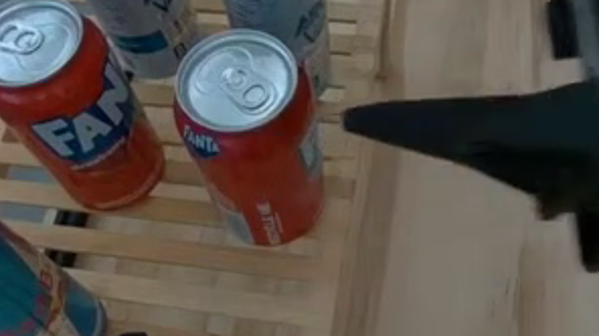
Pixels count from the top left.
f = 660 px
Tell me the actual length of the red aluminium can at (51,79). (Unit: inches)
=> Best guess, 4.7 inches.
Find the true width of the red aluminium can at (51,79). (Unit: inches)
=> About 2.3 inches.
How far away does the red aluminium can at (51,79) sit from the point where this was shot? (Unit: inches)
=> 11.7 inches from the camera.
